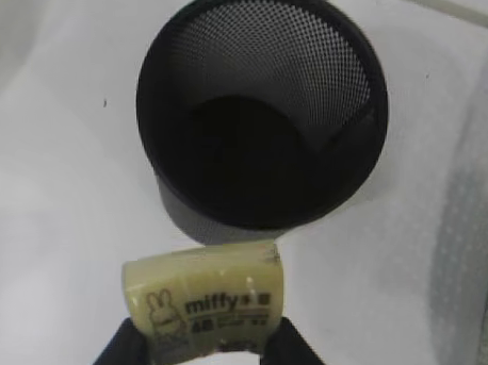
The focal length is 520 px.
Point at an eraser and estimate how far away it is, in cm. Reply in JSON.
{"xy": [204, 297], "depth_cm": 10.3}
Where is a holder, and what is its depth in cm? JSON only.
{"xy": [261, 104], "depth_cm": 27.0}
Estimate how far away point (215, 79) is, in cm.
24.3
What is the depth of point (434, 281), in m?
0.267
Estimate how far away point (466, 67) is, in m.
0.281
